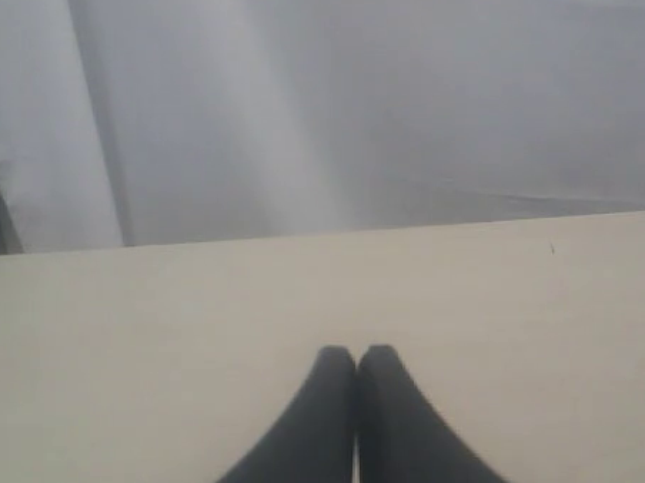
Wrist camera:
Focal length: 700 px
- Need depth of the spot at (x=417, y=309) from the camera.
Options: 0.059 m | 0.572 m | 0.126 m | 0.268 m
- 0.572 m
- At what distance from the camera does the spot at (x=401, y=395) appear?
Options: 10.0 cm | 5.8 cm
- 10.0 cm
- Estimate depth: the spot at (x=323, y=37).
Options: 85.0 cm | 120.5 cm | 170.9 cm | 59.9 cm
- 85.0 cm
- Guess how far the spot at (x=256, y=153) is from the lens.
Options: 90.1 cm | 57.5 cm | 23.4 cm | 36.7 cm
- 90.1 cm
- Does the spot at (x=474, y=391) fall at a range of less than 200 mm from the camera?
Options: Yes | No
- No
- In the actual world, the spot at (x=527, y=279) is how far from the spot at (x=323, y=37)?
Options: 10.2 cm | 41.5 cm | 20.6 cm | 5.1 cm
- 41.5 cm
